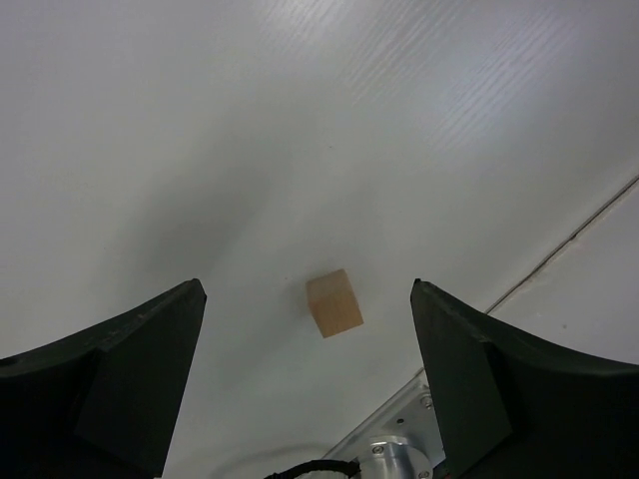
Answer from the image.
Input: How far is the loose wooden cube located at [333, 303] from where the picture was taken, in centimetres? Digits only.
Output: 25.3
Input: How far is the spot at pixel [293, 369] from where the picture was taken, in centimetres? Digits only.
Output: 30.9
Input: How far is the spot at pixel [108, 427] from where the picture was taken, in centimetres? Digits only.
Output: 8.4
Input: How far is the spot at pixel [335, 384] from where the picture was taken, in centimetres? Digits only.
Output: 32.0
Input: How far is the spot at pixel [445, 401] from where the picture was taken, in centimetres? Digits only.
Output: 11.2
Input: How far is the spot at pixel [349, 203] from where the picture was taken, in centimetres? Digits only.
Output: 25.6
